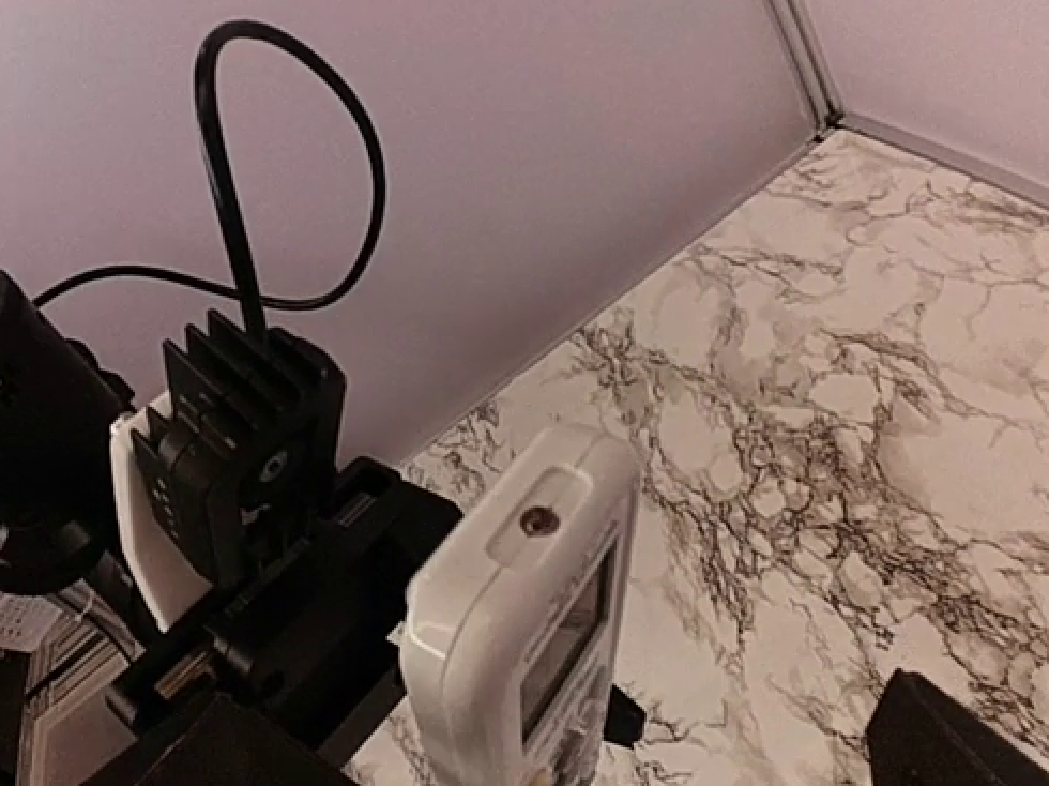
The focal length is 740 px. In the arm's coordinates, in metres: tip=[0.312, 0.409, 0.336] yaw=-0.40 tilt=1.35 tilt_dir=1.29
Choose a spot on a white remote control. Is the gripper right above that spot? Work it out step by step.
White remote control: pixel (512, 611)
Where the gripper would land: below the picture
Error right in the picture ≈ 0.002 m
Error up in the picture ≈ 0.011 m
Picture right, in the arm's axes = (cos(yaw), sin(yaw)) = (cos(-0.40), sin(-0.40)) = (0.921, -0.389)
Picture up, in the arm's axes = (-sin(yaw), cos(yaw)) = (0.389, 0.921)
Move = error right * picture right + error up * picture up = 0.002 * (0.921, -0.389) + 0.011 * (0.389, 0.921) = (0.006, 0.009) m
Goal = tip + move = (0.312, 0.409) + (0.006, 0.009) = (0.318, 0.418) m
Distance to move = sqrt(0.006^2 + 0.009^2) = 0.011 m
Lined up (within 0.02 m)? 0.011 < 0.02, so yes
